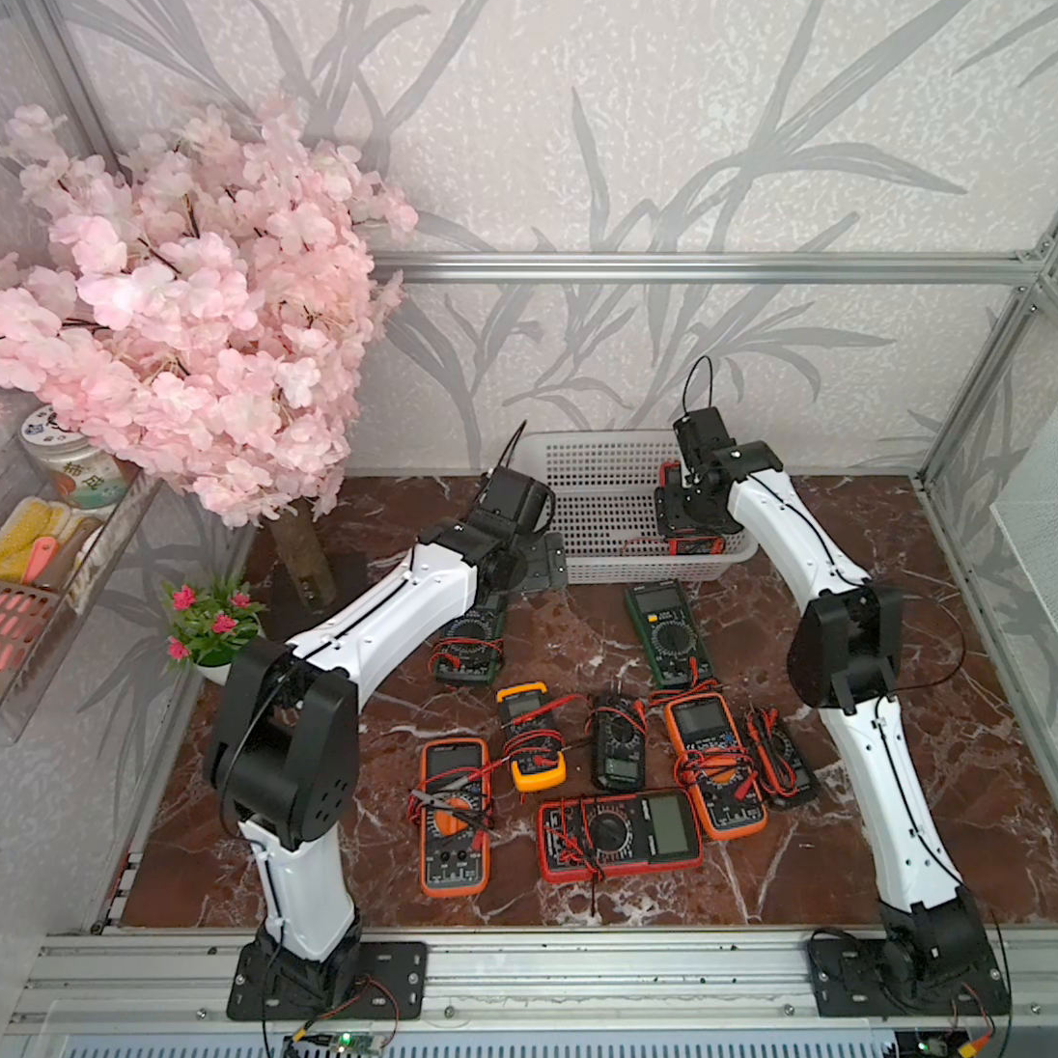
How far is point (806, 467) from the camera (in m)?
1.276
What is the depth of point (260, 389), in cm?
57.1
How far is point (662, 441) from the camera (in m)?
1.149
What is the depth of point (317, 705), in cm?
47.6
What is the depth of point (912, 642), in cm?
102.7
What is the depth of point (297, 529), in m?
0.923
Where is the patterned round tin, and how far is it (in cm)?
(99, 482), 73.7 cm
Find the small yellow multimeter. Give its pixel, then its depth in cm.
(541, 765), 85.7 cm
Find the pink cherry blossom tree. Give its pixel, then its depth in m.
(198, 300), 0.533 m
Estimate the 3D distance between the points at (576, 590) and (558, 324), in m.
0.398
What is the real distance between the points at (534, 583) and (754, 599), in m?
0.403
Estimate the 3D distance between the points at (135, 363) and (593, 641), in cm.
65.3
